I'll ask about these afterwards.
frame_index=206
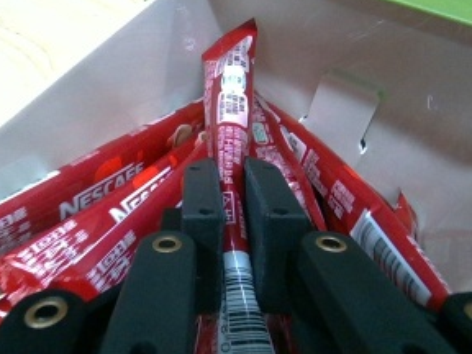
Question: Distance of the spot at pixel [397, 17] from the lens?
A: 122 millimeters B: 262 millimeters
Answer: A: 122 millimeters

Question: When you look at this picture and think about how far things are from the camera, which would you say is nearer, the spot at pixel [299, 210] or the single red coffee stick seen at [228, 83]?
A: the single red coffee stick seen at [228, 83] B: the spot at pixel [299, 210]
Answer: B: the spot at pixel [299, 210]

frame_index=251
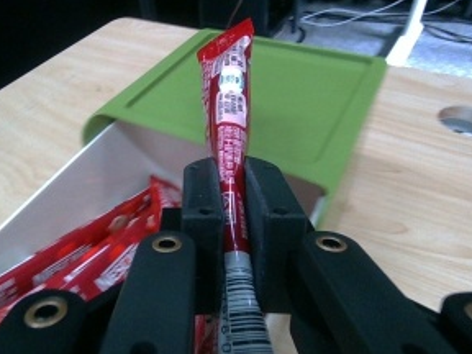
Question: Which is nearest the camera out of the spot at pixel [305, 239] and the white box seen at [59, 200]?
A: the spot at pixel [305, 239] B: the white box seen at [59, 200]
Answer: A: the spot at pixel [305, 239]

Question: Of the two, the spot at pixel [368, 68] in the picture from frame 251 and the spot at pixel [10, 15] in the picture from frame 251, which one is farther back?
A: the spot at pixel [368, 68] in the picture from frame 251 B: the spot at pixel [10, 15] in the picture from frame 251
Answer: B: the spot at pixel [10, 15] in the picture from frame 251

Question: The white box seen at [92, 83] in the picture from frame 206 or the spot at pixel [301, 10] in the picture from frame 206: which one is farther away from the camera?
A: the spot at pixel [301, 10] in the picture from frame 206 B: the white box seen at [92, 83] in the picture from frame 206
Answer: A: the spot at pixel [301, 10] in the picture from frame 206

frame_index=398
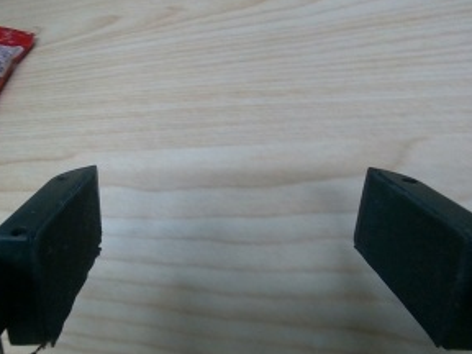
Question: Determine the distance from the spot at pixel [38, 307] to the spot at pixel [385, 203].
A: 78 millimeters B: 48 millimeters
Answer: A: 78 millimeters

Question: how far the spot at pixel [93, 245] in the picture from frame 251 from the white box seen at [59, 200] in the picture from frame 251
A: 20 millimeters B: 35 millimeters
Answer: B: 35 millimeters

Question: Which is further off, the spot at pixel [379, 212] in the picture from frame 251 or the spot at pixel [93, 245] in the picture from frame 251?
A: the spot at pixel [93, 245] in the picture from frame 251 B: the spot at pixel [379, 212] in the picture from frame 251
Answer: B: the spot at pixel [379, 212] in the picture from frame 251

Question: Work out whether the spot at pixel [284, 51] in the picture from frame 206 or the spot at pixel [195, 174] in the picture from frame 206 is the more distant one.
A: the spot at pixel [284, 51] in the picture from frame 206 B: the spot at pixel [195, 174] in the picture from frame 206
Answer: A: the spot at pixel [284, 51] in the picture from frame 206

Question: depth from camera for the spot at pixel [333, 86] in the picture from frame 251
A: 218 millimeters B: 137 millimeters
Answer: A: 218 millimeters

